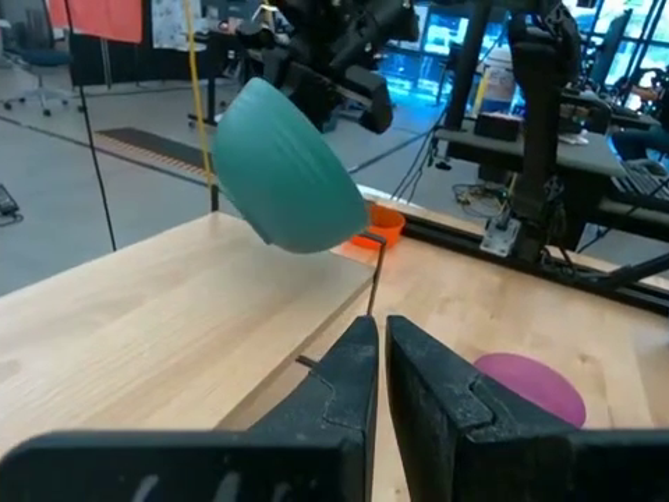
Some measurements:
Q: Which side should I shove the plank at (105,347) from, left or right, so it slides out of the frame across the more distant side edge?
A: left
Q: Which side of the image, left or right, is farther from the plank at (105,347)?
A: right
